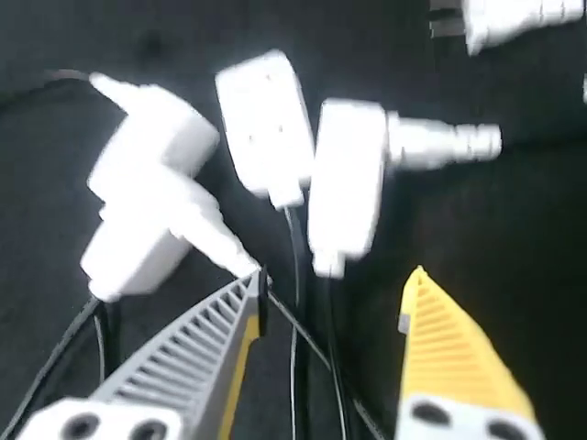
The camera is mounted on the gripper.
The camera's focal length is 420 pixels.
The surface at (194,422) has a depth from the camera of 0.07 m.
The white stem seen at (440,141) lies at roughly 0.13 m from the camera.
The depth of the surface at (583,46) is 0.15 m.
The 3D distance between the white stem seen at (440,141) and the surface at (149,73) comes to 0.14 m.
The surface at (477,293) has a depth from the camera of 0.14 m.
Taking depth into account, the surface at (583,46) and the surface at (194,422) are 0.17 m apart.
The surface at (581,72) lies at roughly 0.14 m from the camera.
The distance between the lens and the surface at (42,18) is 0.23 m.
